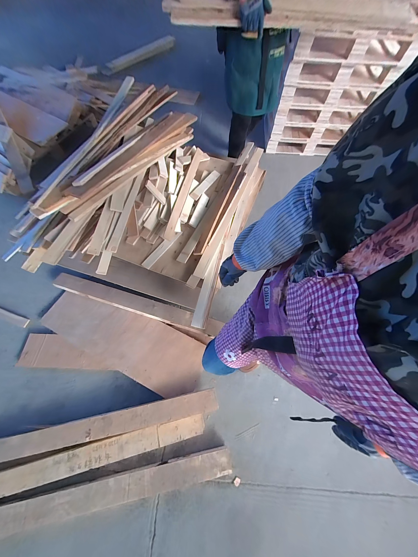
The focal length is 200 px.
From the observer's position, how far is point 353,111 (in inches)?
69.12

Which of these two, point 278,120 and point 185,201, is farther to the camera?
point 278,120

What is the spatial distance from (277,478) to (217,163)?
1912 millimetres

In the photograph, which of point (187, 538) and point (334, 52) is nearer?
point (187, 538)

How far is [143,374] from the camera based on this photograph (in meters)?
1.084

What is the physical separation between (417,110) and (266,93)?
1.607 m

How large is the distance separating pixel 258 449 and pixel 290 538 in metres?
0.374

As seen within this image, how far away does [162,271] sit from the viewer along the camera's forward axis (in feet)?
3.587

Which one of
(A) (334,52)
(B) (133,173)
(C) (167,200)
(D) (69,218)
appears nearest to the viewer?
(D) (69,218)

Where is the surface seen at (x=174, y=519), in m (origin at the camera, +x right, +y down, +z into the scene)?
(-0.157, 1.094, 0.896)

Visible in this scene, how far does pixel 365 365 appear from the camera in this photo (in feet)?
0.576

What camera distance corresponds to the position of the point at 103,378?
112.3 centimetres

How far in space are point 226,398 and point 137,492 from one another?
552 millimetres

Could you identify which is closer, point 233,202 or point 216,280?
point 216,280

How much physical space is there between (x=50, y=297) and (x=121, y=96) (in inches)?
57.11

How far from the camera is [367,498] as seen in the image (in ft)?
3.055

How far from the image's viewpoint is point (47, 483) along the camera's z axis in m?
0.921

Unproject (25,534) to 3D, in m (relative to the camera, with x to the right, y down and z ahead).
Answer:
(-0.817, 1.145, 0.881)

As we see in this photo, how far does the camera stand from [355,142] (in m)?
0.171

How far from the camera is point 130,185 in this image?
3.499 ft

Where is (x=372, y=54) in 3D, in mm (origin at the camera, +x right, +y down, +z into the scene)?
(1230, -1677, 1481)

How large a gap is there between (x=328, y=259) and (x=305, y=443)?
4.059 ft

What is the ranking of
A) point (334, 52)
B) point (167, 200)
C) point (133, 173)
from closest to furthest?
point (133, 173)
point (167, 200)
point (334, 52)
